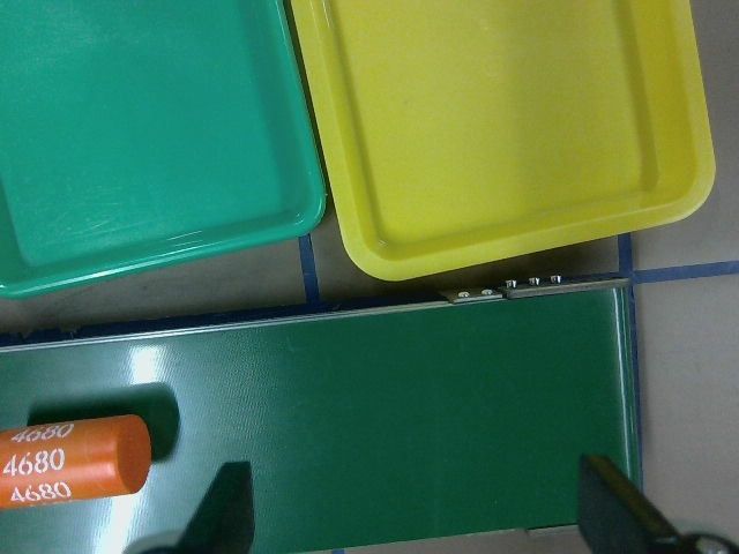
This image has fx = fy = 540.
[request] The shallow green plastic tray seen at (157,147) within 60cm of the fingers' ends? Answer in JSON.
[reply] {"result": true}
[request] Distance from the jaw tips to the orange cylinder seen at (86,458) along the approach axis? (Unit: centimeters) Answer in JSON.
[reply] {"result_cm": 14.8}
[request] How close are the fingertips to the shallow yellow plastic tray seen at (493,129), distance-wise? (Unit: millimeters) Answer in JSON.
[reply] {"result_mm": 294}
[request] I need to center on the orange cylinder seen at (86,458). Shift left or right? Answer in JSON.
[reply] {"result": "left"}
